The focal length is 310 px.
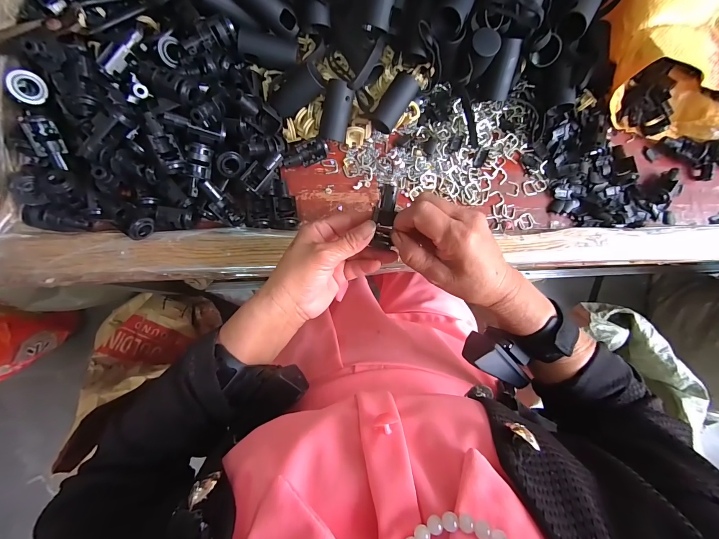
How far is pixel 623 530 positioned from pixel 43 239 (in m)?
0.51

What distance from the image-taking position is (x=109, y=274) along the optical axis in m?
0.32

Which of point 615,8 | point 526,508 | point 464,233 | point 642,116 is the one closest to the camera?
point 526,508

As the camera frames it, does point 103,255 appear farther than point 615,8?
No

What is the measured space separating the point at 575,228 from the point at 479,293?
248mm

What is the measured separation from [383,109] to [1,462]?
1425mm

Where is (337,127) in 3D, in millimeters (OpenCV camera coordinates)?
(-25, -163, 359)

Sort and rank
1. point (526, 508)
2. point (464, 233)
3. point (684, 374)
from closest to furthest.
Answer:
point (526, 508) → point (464, 233) → point (684, 374)

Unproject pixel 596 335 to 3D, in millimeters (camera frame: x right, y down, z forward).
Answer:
(421, 117, 555)

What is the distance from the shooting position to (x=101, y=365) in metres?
0.62

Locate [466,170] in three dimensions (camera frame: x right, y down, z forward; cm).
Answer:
(13.6, -12.6, 39.7)

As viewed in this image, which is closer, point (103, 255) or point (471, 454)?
point (471, 454)

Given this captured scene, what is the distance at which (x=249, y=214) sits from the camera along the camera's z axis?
0.34 meters

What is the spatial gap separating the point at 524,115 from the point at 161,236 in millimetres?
463

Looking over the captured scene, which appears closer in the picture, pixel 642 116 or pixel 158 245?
pixel 158 245

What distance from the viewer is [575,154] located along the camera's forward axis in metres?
0.41

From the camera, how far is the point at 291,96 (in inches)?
13.89

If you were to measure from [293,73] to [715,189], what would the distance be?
1.964 ft

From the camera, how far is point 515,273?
0.26 m

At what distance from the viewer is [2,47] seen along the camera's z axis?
1.010 feet

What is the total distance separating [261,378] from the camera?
26.9 centimetres

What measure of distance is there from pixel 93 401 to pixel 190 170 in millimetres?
415

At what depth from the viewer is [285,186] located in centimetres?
35.4
